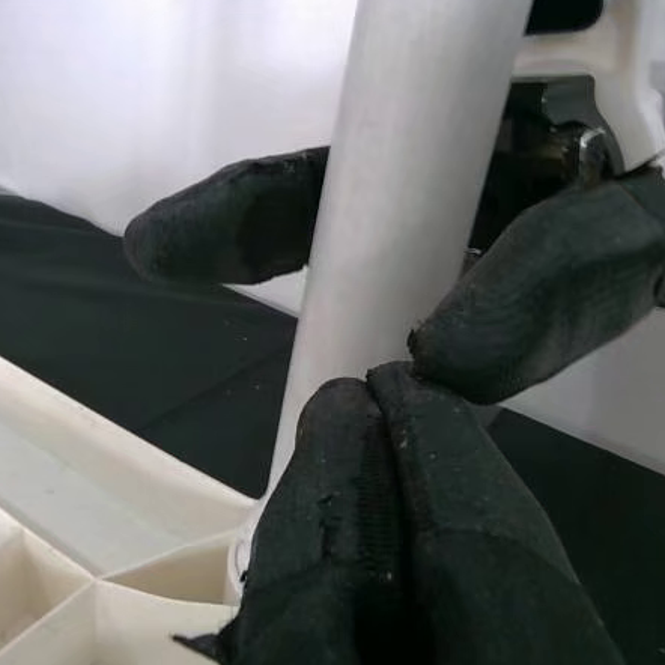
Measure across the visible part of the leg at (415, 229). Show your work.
Real size ≈ 3.4 cm
Endpoints: (319, 211), (468, 239)
Size in the image = √((468 − 319)² + (239 − 211)²) = 152 px
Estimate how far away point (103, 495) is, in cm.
24.9
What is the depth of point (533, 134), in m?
0.14
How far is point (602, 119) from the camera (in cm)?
14.8
